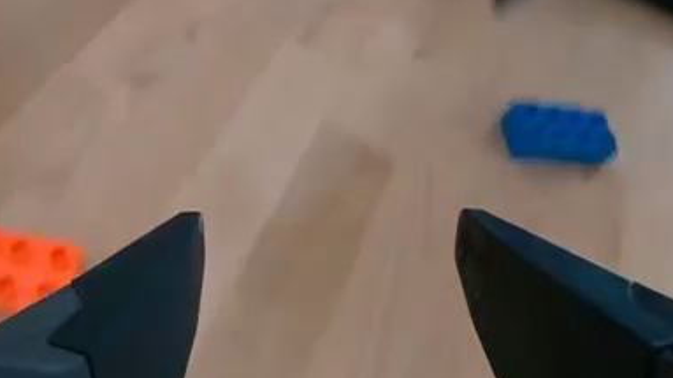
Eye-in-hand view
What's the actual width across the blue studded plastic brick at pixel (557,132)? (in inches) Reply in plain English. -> Roughly 1.4 inches.
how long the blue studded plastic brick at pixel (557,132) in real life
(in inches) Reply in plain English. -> I make the blue studded plastic brick at pixel (557,132) about 2.7 inches.
